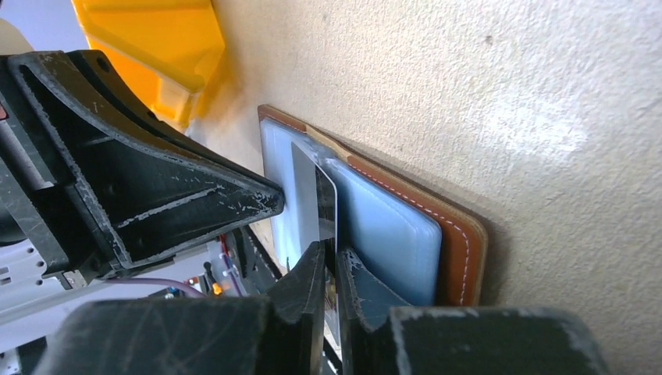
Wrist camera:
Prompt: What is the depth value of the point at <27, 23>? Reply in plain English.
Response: Roughly 48.0cm.

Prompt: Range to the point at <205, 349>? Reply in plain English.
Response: It's 3.0cm away.

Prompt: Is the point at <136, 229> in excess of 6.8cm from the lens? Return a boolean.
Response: True

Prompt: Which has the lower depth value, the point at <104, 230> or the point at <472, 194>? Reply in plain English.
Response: It's the point at <472, 194>.

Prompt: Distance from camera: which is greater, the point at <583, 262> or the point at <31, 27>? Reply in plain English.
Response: Farther: the point at <31, 27>

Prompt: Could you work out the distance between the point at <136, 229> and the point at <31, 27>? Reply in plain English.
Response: Estimated: 52.9cm.

